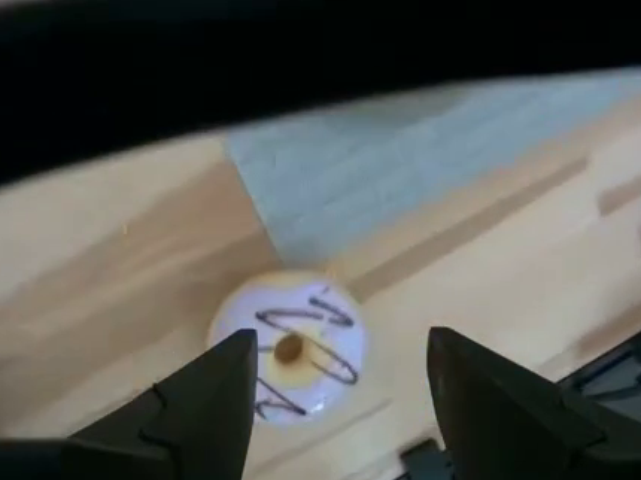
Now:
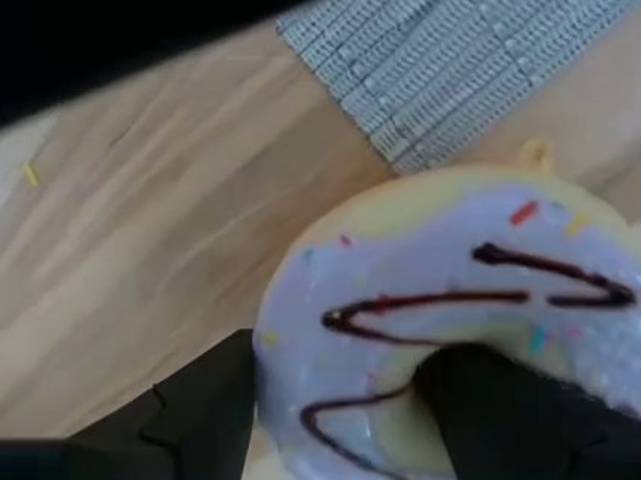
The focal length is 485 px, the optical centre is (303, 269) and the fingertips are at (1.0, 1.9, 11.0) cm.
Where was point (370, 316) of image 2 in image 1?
[273, 316]
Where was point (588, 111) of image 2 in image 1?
[353, 258]
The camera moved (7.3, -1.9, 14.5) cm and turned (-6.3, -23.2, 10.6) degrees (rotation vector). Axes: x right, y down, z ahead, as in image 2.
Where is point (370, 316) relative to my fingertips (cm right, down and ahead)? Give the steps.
Match in image 1: (273, 316)
Lens distortion: small
Without the rotation = (273, 316) rotated by (6.3, 23.2, -10.6) degrees = (480, 249)
Parallax in x = 480 - 370 = 110 px
Pixels from centre = 480 - 303 = 177 px
Depth = (focal length × move right - pixels from centre × move ahead) / parallax = (485 × 7.3 - 177 × 14.5) / 110 = (3540.5 - 2566.5) / 110 = 974 / 110 = 8.9 cm
Right of the camera = (x - centre x) × depth / focal length = (370 - 303) × 8.9 / 485 = 1.2 cm
Down from the camera = (y - centre y) × depth / focal length = (316 - 269) × 8.9 / 485 = 0.9 cm
Offset = (right, down, depth) - fingertips = (1.2, 0.9, 8.9) - (1.0, 1.9, 11.0) = (0.2, -1.0, -2.1) cm
Between the fingers? maybe
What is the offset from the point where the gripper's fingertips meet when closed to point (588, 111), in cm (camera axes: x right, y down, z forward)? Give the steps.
Match in image 1: (353, 258)
Lens distortion: small
Without the rotation = (353, 258) rotated by (6.3, 23.2, -10.6) degrees = (564, 168)
Parallax in y = 168 - 111 = 57 px
Pixels from centre = 168 - 269 = -101 px
Depth = (focal length × move down - pixels from centre × move ahead) / parallax = (485 × (-1.9) - (-101) × 14.5) / 57 = (-921.5 - (-1464.5)) / 57 = 543 / 57 = 9.5 cm
Right of the camera = (x - centre x) × depth / focal length = (588 - 303) × 9.5 / 485 = 5.6 cm
Down from the camera = (y - centre y) × depth / focal length = (111 - 269) × 9.5 / 485 = -3.1 cm
Offset = (right, down, depth) - fingertips = (5.6, -3.1, 9.5) - (1.0, 1.9, 11.0) = (4.6, -5.0, -1.5) cm
Between the fingers? no
